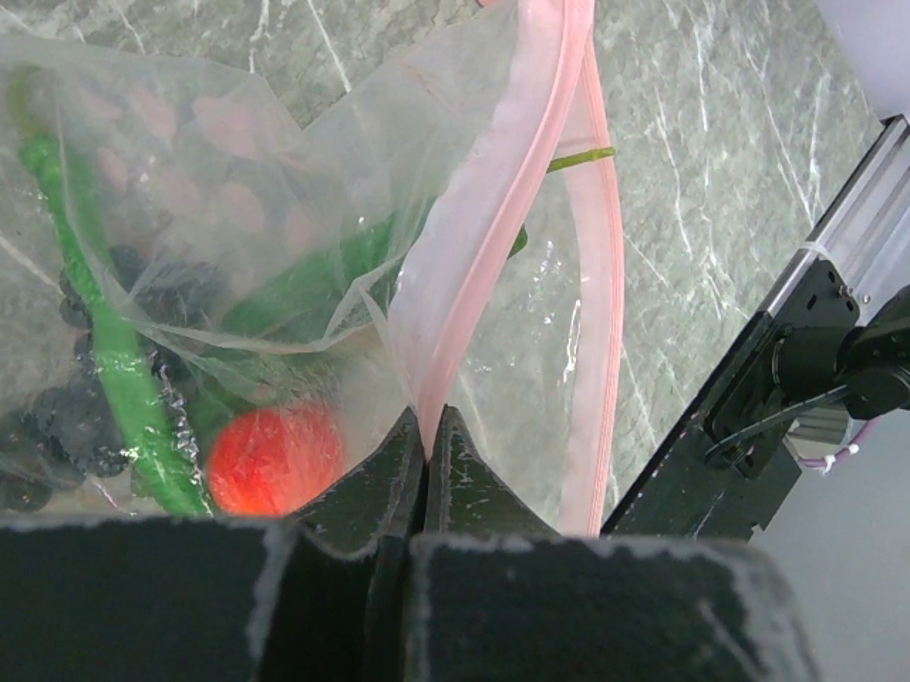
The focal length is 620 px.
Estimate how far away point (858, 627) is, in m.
0.560
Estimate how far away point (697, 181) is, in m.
0.481
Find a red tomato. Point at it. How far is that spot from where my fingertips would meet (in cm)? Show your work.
Where the fingertips would meet: pixel (438, 417), depth: about 14.9 cm
Red tomato: pixel (275, 455), depth: about 26.0 cm
Ahead = object depth - fingertip depth = 26.0 - 14.9 = 11.1 cm
Right of the fingertips: about -7.4 cm
Down from the fingertips: about 2.9 cm
Total distance = sqrt(ahead^2 + right^2 + down^2) = sqrt(11.1^2 + (-7.4)^2 + 2.9^2) = 13.7 cm
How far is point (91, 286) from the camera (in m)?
0.306
